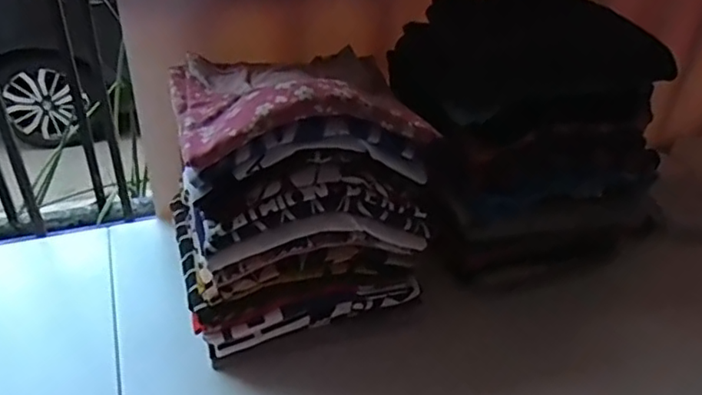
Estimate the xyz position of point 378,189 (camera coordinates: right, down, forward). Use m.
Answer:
(0.026, -0.008, 0.566)

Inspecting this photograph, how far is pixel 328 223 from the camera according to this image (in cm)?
56.2

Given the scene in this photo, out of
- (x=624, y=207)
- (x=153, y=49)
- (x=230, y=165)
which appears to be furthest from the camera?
(x=624, y=207)

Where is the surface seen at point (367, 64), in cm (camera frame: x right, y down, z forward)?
(1.9, -15.4, 68.8)

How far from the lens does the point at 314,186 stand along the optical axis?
548 millimetres

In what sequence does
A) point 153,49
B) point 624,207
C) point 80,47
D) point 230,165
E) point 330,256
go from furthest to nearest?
point 80,47
point 624,207
point 153,49
point 330,256
point 230,165

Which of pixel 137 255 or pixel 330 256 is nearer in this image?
pixel 330 256

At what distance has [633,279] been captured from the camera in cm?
80.3

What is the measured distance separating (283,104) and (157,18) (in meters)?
0.245

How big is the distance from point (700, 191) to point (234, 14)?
0.704 metres

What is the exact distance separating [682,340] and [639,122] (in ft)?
1.072

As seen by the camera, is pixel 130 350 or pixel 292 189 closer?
pixel 292 189

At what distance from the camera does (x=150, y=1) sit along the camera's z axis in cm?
64.3

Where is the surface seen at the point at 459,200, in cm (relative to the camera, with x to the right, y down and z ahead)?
(12.6, 0.3, 69.4)

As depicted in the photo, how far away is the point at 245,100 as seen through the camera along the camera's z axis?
532 mm

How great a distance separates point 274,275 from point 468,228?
251 mm

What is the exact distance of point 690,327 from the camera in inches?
31.88

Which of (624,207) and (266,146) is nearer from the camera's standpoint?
(266,146)

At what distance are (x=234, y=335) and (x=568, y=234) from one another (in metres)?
0.412

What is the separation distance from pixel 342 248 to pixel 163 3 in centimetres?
33.3

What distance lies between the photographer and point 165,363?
63.1 cm

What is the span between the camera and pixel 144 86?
27.03 inches

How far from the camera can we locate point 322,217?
0.559 m
